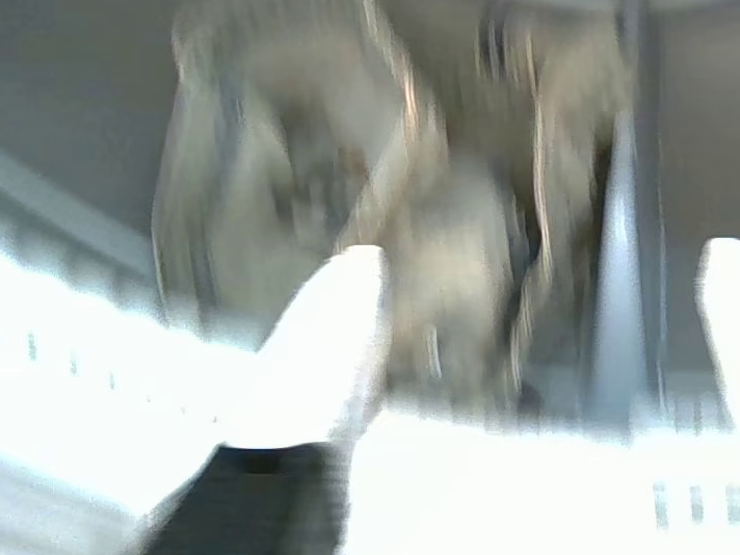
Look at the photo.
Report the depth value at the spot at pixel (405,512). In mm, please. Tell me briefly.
183 mm or so.
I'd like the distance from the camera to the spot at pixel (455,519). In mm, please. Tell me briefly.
180 mm, roughly.
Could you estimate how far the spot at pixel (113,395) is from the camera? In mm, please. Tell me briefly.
Around 190 mm.
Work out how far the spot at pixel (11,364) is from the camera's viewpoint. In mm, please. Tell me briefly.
Close to 186 mm.
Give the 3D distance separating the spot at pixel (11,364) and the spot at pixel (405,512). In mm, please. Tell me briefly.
Just about 106 mm.
